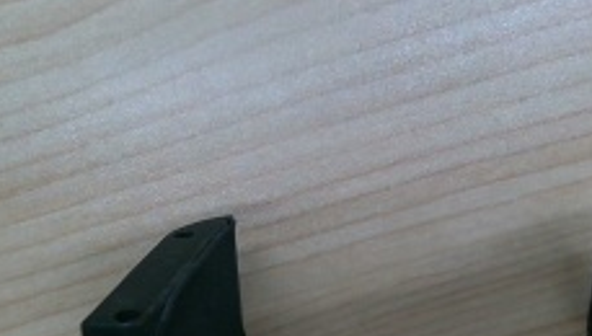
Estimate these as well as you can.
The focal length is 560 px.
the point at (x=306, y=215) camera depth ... 10.8 centimetres
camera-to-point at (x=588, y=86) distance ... 10.7 centimetres
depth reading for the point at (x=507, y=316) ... 10.0 centimetres
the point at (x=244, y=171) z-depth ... 11.2 centimetres
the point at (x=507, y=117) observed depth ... 10.8 centimetres
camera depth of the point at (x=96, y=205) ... 11.4 centimetres
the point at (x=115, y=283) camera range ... 11.0 centimetres
